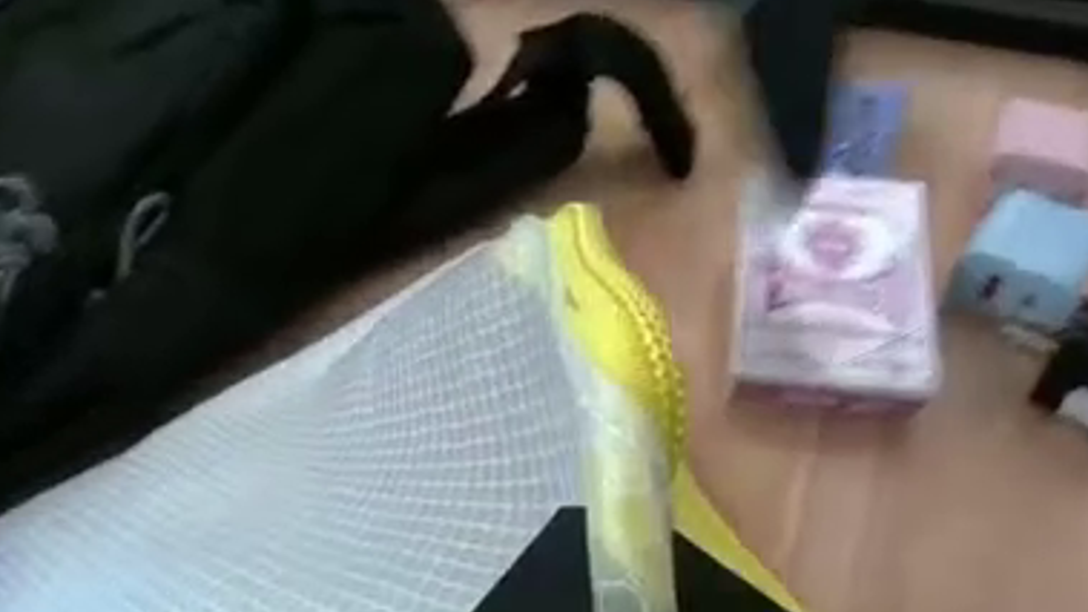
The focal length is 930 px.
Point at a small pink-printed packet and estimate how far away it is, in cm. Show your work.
Location: (833, 274)
Opposite edges: (738, 287), (930, 298)
Apparent span = √((930 - 738)² + (298 - 287)²) = 192 px
Real span ≈ 6.5 cm
Depth = focal length × real span / apparent span = 930 × 6.5 / 192 = 31.5 cm
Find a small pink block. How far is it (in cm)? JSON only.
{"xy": [1043, 130], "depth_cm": 37.8}
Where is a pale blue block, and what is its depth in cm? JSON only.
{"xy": [1023, 271], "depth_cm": 32.5}
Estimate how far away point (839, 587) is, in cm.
27.1
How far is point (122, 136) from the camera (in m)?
0.32
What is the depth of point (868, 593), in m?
0.27
